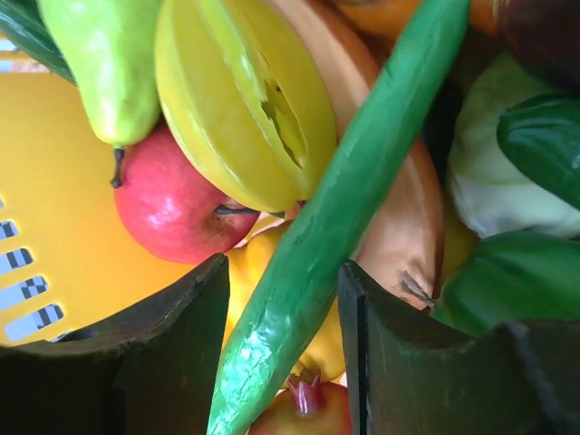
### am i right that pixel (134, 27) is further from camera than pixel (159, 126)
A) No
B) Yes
A) No

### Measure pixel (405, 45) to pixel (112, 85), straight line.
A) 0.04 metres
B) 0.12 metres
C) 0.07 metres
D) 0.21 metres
B) 0.12 metres

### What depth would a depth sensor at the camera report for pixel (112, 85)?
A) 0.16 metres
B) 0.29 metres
A) 0.16 metres

